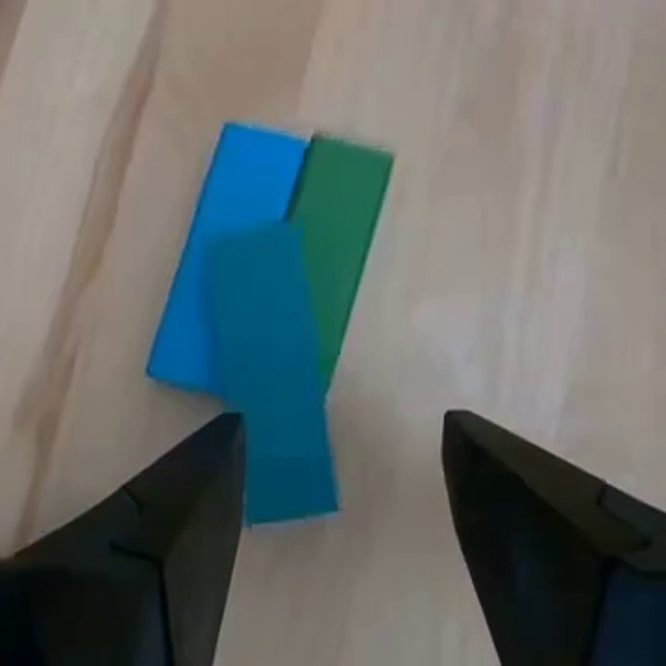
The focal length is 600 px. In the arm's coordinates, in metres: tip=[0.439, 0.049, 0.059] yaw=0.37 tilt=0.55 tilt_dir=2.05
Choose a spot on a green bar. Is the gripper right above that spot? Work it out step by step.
Green bar: at (346, 213)
Spot straight below the gripper: (339, 439)
Offset right in the image: about 0.003 m
Offset up in the image: about 0.061 m
Image right, in the arm's axes = (cos(yaw), sin(yaw)) = (cos(0.37), sin(0.37)) = (0.932, 0.362)
Image up, in the arm's axes = (-sin(yaw), cos(yaw)) = (-0.362, 0.932)
Move = offset right * image right + offset up * image up = 0.003 * (0.932, 0.362) + 0.061 * (-0.362, 0.932) = (-0.019, 0.058) m
Target = tip + move = (0.439, 0.049) + (-0.019, 0.058) = (0.420, 0.107) m
Distance to move = sqrt((-0.019)^2 + 0.058^2) = 0.061 m
Lined up (within 0.02 m)? 0.061 >= 0.02, so no
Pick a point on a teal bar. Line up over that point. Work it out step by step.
Teal bar: at (278, 396)
Spot straight below the gripper: (339, 439)
Offset right in the image: about -0.014 m
Offset up in the image: about 0.010 m
Image right, in the arm's axes = (cos(yaw), sin(yaw)) = (cos(0.37), sin(0.37)) = (0.932, 0.362)
Image up, in the arm's axes = (-sin(yaw), cos(yaw)) = (-0.362, 0.932)
Move = offset right * image right + offset up * image up = -0.014 * (0.932, 0.362) + 0.010 * (-0.362, 0.932) = (-0.017, 0.004) m
Target = tip + move = (0.439, 0.049) + (-0.017, 0.004) = (0.422, 0.053) m
Distance to move = sqrt((-0.017)^2 + 0.004^2) = 0.017 m
Lined up already (within 0.02 m)? 0.017 < 0.02, so yes
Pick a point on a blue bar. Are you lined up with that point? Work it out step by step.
Blue bar: at (228, 243)
Spot straight below the gripper: (339, 439)
Offset right in the image: about -0.027 m
Offset up in the image: about 0.048 m
Image right, in the arm's axes = (cos(yaw), sin(yaw)) = (cos(0.37), sin(0.37)) = (0.932, 0.362)
Image up, in the arm's axes = (-sin(yaw), cos(yaw)) = (-0.362, 0.932)
Move = offset right * image right + offset up * image up = -0.027 * (0.932, 0.362) + 0.048 * (-0.362, 0.932) = (-0.043, 0.035) m
Target = tip + move = (0.439, 0.049) + (-0.043, 0.035) = (0.396, 0.084) m
Distance to move = sqrt((-0.043)^2 + 0.035^2) = 0.055 m
Lined up (within 0.02 m)? 0.055 >= 0.02, so no
